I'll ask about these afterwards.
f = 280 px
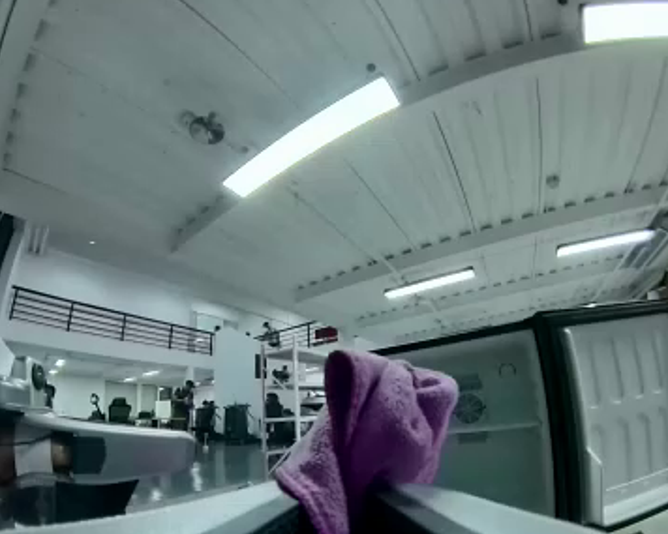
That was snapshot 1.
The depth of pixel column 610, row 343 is 396 millimetres.
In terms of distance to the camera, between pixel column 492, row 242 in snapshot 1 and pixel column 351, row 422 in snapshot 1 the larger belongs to pixel column 492, row 242 in snapshot 1.
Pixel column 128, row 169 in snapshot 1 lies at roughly 1980 millimetres from the camera.
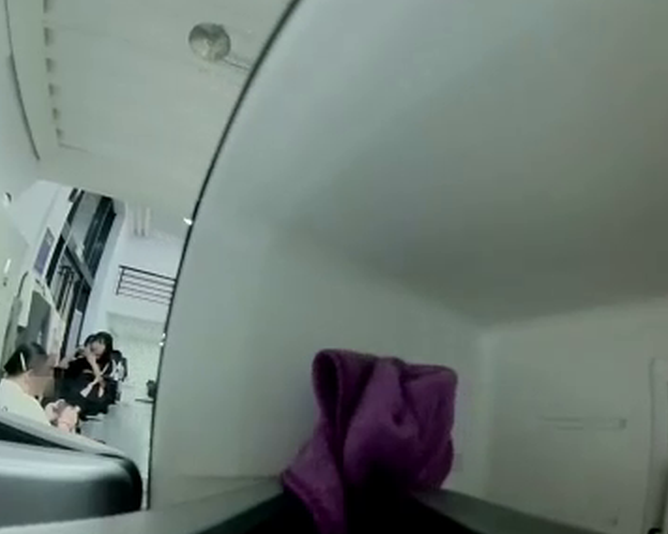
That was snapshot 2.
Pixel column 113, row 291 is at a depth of 3708 millimetres.
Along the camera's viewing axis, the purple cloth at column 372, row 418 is 84 millimetres out.
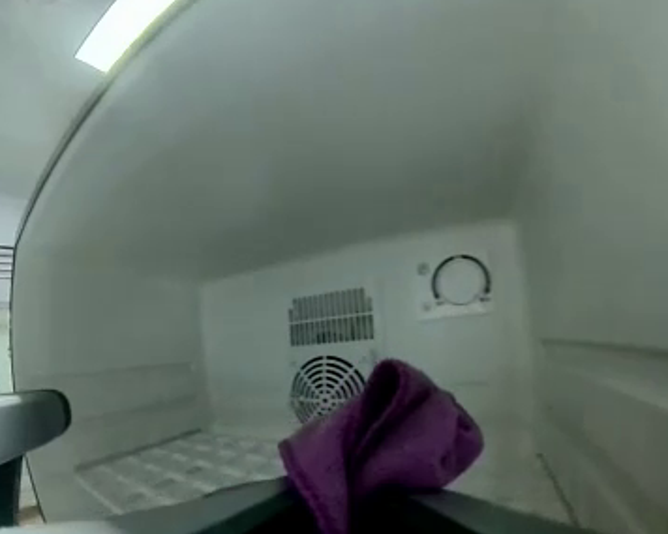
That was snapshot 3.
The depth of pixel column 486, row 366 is 187 millimetres.
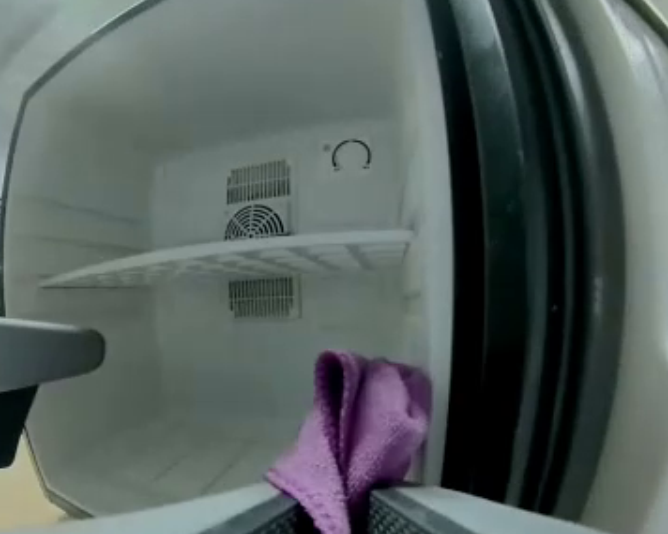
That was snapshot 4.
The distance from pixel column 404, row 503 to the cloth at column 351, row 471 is 20 millimetres.
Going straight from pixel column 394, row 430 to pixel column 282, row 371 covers 279 millimetres.
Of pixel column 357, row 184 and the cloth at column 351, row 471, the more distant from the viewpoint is pixel column 357, row 184.
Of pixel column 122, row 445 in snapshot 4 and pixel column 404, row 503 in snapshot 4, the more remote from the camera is pixel column 122, row 445 in snapshot 4.
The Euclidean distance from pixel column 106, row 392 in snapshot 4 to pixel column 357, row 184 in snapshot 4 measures 387 millimetres.
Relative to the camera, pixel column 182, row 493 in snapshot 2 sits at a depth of 72 millimetres.
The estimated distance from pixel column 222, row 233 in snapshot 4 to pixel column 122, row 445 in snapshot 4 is 295 millimetres.
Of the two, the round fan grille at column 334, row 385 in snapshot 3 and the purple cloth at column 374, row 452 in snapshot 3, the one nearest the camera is the purple cloth.
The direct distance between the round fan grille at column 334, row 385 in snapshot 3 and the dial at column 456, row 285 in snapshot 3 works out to 133 millimetres.
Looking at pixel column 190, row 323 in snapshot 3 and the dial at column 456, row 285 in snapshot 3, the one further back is pixel column 190, row 323 in snapshot 3.
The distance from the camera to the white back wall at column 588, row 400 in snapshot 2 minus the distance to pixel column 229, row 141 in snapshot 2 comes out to 40 millimetres.
